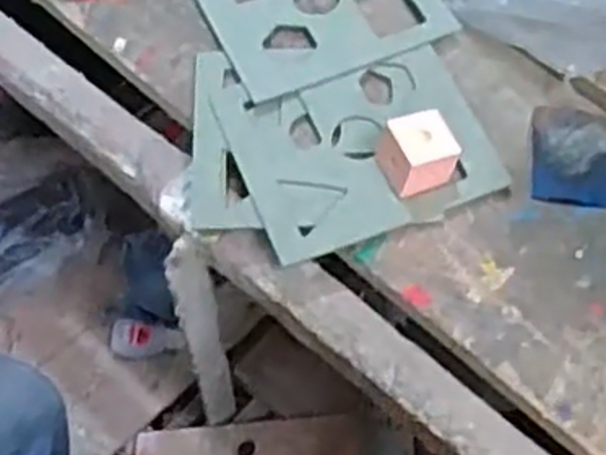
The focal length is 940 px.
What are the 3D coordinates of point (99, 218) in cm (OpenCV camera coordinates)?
(-18.4, -0.8, 85.3)

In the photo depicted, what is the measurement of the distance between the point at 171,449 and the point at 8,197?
293 millimetres

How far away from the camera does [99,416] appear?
31.92 inches

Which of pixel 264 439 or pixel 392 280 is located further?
pixel 264 439

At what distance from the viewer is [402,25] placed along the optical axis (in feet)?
1.872

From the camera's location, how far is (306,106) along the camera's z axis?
543 mm

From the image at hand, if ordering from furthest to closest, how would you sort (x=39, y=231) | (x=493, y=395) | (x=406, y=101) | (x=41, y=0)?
(x=39, y=231) > (x=41, y=0) > (x=406, y=101) > (x=493, y=395)

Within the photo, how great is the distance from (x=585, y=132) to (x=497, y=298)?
12.0 cm

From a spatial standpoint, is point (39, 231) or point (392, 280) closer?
point (392, 280)

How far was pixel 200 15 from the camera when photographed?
582mm

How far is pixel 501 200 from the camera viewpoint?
1.700 ft

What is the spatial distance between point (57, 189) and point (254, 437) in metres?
0.291

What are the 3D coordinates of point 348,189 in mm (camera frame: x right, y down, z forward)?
(25, -21, 515)

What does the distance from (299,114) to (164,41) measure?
104mm

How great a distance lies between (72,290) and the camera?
851 millimetres

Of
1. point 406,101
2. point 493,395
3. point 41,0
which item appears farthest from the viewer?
point 41,0

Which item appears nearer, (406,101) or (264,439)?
(406,101)

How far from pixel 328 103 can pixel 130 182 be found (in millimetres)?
126

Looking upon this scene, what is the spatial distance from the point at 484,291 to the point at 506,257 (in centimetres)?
2.5

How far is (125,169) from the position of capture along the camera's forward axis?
0.557m

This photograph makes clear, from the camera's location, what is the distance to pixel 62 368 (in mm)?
837

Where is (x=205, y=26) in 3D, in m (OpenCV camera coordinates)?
(-0.060, -0.124, 0.578)

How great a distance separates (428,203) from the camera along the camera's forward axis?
511 millimetres
